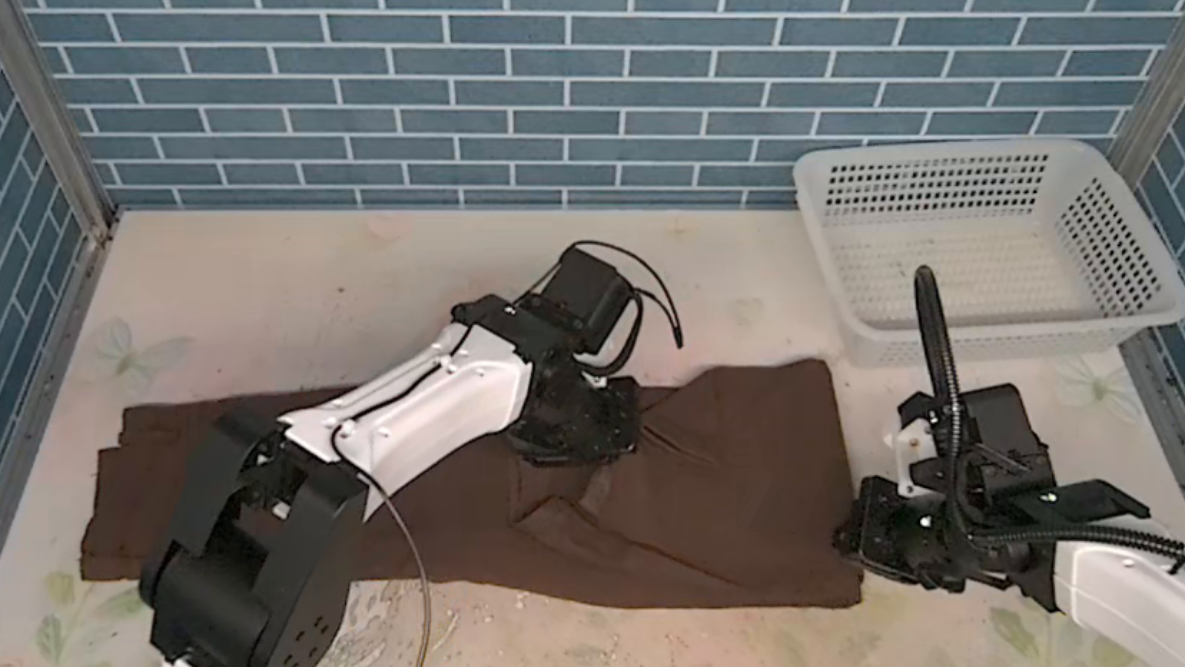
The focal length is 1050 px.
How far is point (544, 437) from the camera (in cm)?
82.6
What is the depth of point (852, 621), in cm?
92.2
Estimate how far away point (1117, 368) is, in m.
1.104
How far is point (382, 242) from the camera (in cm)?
121.3
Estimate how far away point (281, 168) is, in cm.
122.8
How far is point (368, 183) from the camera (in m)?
1.246
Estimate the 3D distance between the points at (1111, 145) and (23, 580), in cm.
122.3
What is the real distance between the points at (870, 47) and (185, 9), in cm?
70.3
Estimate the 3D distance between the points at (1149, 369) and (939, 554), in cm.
55.9
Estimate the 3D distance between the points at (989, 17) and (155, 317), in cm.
92.8
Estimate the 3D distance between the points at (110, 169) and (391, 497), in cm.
81.0
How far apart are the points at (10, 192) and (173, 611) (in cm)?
70.8
